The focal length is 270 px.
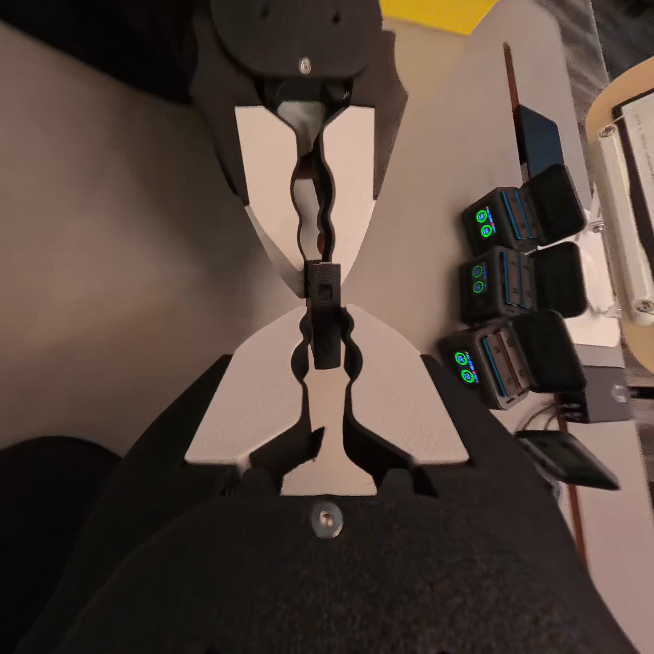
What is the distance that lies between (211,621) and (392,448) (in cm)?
4.3

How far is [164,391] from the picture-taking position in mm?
195

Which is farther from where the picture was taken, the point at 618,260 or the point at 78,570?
the point at 618,260

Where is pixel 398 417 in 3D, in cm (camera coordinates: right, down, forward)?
(1.9, 2.4, 7.3)

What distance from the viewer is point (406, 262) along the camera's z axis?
0.299 metres

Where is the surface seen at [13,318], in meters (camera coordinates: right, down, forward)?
(-0.197, -0.005, 0.172)

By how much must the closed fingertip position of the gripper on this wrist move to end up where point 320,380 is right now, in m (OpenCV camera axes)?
(-0.006, 0.056, 0.095)

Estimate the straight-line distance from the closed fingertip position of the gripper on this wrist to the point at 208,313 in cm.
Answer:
11.7

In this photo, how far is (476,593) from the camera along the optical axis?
41mm

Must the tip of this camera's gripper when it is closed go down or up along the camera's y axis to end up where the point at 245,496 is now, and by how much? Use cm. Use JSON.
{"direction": "down", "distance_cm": 4.1}

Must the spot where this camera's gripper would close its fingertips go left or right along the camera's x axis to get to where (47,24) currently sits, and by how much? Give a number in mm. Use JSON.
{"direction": "left", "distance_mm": 201}

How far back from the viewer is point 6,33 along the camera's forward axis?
19.9 centimetres

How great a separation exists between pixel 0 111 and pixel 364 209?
0.264 metres

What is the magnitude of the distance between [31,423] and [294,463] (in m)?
0.194

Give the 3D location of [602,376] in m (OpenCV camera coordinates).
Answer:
(0.351, 0.064, 0.349)

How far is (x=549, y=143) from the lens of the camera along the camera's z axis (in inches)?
17.81

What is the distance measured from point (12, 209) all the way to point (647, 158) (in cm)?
54.6

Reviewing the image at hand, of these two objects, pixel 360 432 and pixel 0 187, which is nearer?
pixel 360 432

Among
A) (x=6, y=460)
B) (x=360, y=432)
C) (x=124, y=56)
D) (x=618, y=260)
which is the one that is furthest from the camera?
(x=618, y=260)

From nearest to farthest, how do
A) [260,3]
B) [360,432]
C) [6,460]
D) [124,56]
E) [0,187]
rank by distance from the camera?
[360,432] < [260,3] < [6,460] < [0,187] < [124,56]

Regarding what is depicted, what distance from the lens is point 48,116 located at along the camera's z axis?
0.654 feet

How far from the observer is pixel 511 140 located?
414mm

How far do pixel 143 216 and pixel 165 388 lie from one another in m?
0.132

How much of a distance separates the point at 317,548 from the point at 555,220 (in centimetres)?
38.1

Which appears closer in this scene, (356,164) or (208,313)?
(356,164)

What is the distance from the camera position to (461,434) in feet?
0.225

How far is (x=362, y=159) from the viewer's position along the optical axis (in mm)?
136
